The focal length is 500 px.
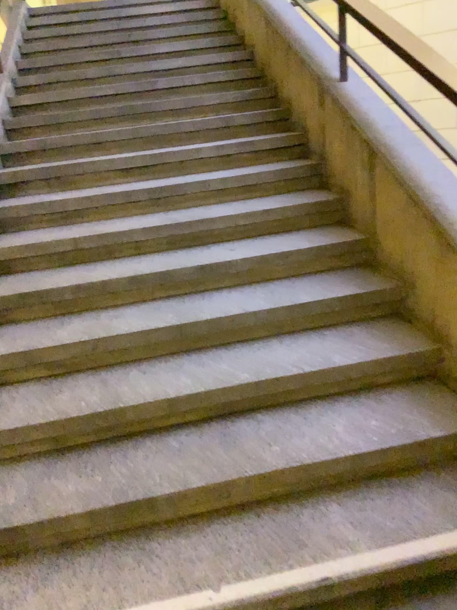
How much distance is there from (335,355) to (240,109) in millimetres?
2227

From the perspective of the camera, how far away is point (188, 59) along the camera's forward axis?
423 cm

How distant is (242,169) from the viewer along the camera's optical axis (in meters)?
3.14

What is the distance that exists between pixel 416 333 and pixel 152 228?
4.68 feet

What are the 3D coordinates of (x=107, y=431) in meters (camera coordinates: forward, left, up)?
(1.92, 0.46, -0.51)

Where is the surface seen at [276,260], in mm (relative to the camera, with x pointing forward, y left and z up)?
(2500, -241, 191)

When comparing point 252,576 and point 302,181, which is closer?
point 252,576

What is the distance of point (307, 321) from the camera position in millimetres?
2264

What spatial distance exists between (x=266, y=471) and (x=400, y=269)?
1100 mm

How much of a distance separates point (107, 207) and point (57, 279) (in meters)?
0.67

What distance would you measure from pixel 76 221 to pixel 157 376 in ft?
3.97

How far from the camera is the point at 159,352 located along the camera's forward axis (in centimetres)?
219

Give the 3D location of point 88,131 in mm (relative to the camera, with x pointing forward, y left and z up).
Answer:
(3486, 964, 1155)

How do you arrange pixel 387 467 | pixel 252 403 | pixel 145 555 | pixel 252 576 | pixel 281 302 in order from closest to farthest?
pixel 252 576 → pixel 145 555 → pixel 387 467 → pixel 252 403 → pixel 281 302

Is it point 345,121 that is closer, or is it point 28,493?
point 28,493

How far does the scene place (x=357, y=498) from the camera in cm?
171

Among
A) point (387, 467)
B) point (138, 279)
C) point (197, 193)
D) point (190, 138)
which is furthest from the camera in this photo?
point (190, 138)

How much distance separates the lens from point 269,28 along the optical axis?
11.7ft

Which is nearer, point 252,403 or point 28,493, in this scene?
point 28,493

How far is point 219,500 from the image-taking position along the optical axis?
1.73m

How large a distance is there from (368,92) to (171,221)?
4.04ft

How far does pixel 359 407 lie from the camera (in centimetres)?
194

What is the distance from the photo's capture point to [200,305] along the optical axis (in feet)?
7.56
